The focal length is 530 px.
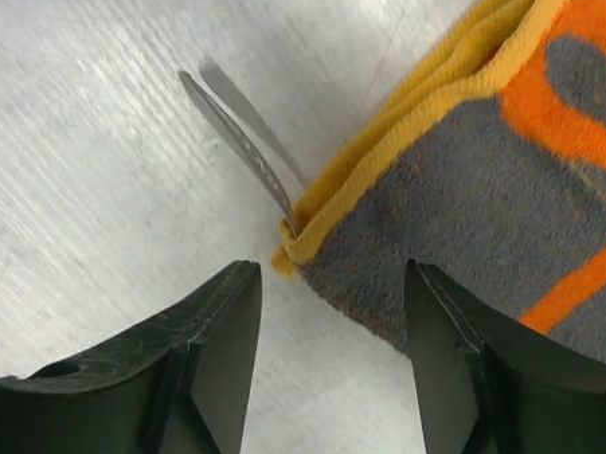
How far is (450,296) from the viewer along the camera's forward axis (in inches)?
4.26

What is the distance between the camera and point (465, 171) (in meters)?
0.156

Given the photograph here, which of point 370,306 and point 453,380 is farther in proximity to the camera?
point 370,306

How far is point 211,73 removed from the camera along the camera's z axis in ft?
0.523

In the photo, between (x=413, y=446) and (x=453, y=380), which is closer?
(x=453, y=380)

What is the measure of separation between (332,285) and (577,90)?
0.310ft

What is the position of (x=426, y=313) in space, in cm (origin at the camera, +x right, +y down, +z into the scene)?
(2.7, 1.9, 11.6)

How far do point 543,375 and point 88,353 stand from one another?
0.066 meters

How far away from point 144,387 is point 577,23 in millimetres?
137

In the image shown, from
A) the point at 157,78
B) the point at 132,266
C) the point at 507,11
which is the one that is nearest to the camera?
the point at 507,11

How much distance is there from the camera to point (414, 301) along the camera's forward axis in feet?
0.430

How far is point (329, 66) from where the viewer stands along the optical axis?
158 millimetres

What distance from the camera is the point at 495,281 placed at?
0.560ft

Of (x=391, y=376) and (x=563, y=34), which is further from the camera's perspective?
(x=391, y=376)

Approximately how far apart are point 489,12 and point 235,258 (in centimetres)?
11.2

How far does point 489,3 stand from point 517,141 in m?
0.041

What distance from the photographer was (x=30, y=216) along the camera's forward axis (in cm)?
17.8

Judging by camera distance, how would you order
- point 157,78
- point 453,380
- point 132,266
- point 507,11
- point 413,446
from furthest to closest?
point 413,446, point 132,266, point 157,78, point 507,11, point 453,380

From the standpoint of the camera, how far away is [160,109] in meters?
0.164

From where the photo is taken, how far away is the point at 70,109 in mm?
164

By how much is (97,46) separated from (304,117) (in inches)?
2.55

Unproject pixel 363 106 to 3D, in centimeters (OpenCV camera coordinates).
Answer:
(1.9, -3.8, 16.3)

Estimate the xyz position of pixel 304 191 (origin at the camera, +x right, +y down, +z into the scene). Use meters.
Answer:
(0.001, -0.012, 0.173)
